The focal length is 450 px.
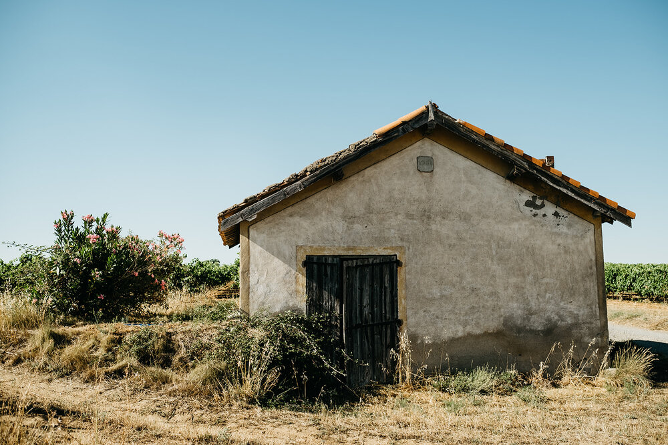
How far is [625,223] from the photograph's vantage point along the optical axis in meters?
8.18

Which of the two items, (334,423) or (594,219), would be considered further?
(594,219)

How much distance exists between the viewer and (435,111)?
7855 mm

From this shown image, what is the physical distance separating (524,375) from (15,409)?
24.7ft

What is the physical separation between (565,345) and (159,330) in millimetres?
7157

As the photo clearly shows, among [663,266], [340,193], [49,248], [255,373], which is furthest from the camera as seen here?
[663,266]

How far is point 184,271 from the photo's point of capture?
62.2ft

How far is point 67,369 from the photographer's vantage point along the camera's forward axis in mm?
7195

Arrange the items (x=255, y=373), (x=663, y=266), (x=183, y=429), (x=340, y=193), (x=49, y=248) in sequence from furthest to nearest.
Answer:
(x=663, y=266) → (x=49, y=248) → (x=340, y=193) → (x=255, y=373) → (x=183, y=429)

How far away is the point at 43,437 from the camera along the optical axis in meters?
4.57

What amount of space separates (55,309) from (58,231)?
1.80 metres

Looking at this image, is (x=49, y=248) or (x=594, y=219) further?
(x=49, y=248)

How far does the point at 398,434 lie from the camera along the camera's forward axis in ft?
17.7

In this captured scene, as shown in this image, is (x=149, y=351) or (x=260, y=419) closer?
(x=260, y=419)

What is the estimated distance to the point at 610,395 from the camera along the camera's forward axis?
7.13 meters

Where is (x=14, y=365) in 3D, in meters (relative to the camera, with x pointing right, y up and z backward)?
(-5.32, -2.38, -7.49)

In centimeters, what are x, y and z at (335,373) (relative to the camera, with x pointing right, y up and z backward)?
(2, -238, -711)

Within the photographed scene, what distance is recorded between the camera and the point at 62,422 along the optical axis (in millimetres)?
5055

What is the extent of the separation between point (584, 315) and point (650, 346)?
5.06 m

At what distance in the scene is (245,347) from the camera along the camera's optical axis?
21.6 ft

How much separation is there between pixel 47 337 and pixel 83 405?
2669 millimetres

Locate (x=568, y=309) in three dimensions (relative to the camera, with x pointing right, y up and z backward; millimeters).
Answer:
(4250, -1588, -8172)

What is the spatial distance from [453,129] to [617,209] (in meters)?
3.32
